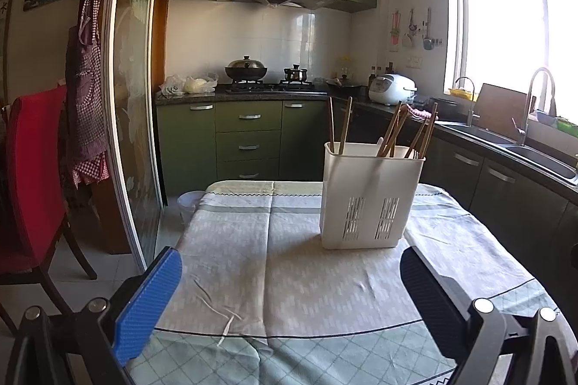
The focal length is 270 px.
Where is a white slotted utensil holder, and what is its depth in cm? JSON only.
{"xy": [368, 196], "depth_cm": 36.7}
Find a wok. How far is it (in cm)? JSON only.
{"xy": [246, 70], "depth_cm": 181.6}
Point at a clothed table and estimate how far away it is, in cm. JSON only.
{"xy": [275, 282], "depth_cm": 33.7}
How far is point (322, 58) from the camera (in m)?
2.355
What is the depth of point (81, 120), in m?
0.850
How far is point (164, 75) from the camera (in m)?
1.936
